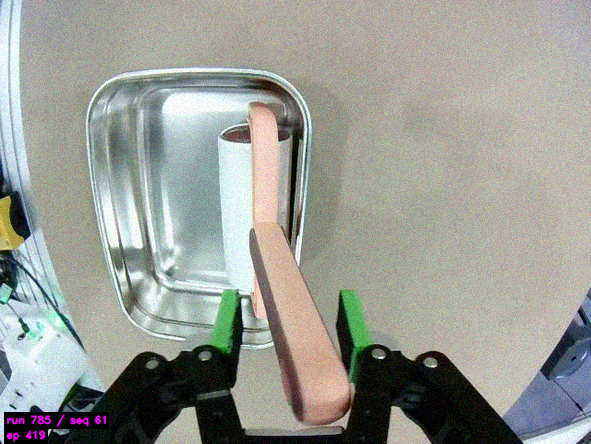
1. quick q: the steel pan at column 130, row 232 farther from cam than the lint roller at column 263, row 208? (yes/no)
yes
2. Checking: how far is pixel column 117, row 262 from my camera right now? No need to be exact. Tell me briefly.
Depth: 8 in.
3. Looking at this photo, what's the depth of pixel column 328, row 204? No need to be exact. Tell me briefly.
10 in.
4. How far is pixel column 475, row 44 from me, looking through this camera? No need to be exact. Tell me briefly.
Roughly 7 in.
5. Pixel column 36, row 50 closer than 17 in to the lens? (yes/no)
yes
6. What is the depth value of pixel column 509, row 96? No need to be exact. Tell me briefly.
The depth is 8 in.
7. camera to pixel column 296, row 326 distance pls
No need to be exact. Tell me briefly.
5 in, roughly.
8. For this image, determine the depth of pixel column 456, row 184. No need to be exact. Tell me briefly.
Close to 9 in.
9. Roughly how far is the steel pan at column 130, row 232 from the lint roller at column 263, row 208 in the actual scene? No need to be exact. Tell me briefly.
That's roughly 4 in.
